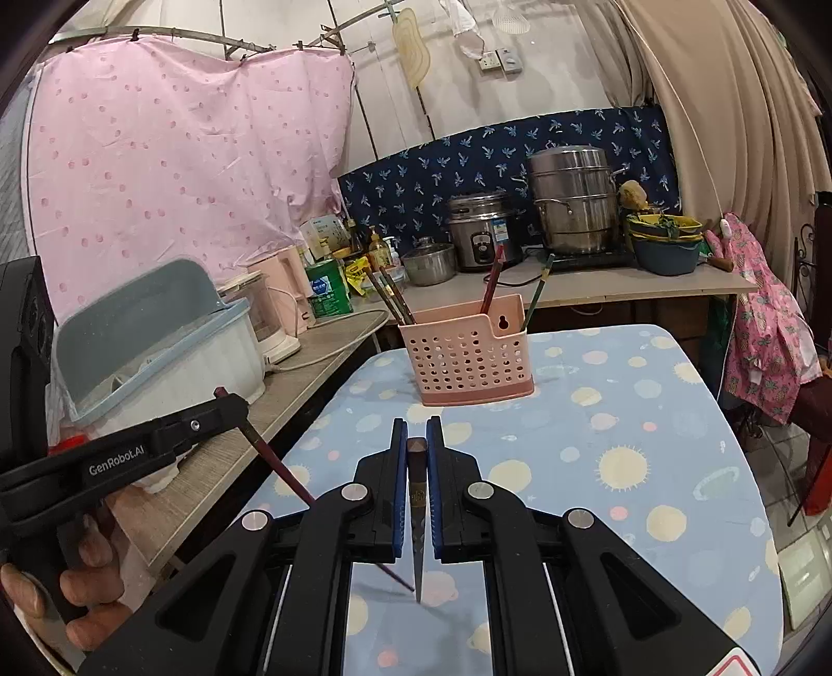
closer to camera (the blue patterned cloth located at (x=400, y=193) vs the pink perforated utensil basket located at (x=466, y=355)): pink perforated utensil basket
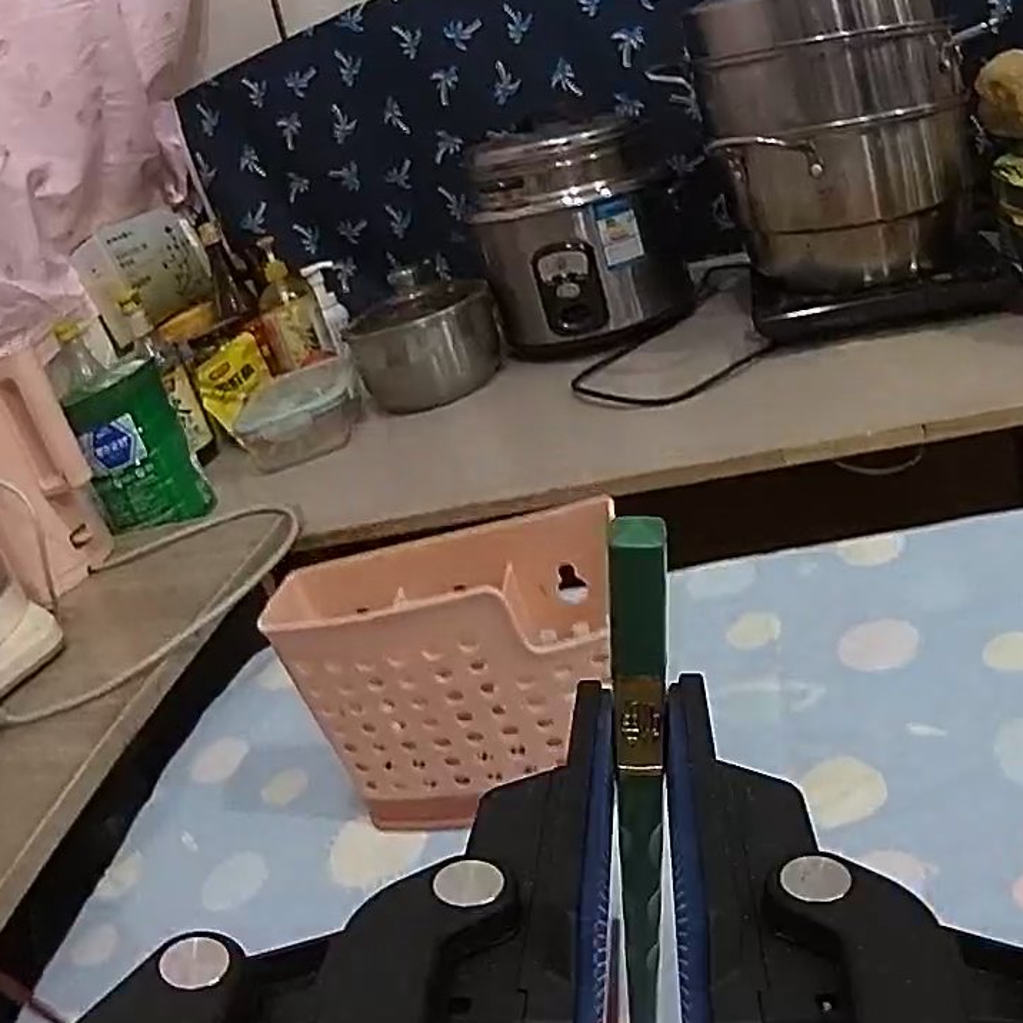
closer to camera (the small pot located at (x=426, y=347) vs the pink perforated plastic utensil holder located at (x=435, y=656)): pink perforated plastic utensil holder
